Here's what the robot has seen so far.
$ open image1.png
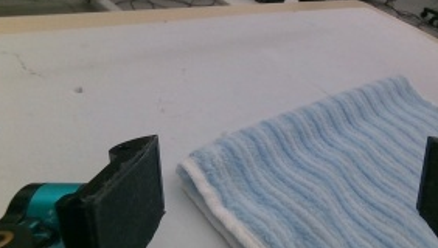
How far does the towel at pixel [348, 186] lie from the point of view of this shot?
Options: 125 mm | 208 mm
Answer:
208 mm
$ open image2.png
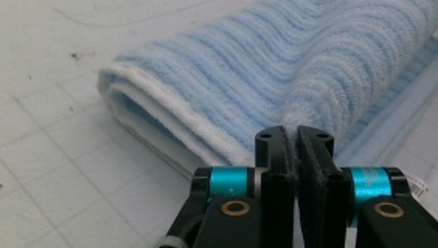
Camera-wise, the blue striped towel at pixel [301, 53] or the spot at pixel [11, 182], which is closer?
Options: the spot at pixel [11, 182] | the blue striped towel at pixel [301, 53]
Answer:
the spot at pixel [11, 182]
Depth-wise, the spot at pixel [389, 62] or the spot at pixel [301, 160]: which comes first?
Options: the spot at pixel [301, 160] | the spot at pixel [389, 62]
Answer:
the spot at pixel [301, 160]
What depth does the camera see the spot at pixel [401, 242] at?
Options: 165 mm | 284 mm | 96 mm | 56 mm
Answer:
56 mm
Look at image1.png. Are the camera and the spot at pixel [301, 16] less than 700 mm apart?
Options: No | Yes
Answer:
Yes
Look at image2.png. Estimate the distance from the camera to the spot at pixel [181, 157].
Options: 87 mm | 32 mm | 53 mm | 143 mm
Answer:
143 mm
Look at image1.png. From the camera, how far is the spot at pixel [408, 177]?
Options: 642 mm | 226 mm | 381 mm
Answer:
226 mm
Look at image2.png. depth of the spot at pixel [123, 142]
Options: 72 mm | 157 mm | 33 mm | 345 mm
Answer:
157 mm
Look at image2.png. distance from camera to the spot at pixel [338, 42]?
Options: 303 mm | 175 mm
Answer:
175 mm
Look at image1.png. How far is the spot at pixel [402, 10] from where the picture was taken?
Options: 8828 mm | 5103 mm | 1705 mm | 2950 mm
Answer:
2950 mm
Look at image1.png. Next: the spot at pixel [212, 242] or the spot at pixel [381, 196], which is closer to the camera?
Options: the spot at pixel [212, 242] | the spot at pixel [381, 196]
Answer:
the spot at pixel [212, 242]
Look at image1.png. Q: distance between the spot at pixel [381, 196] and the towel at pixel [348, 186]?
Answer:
22 mm
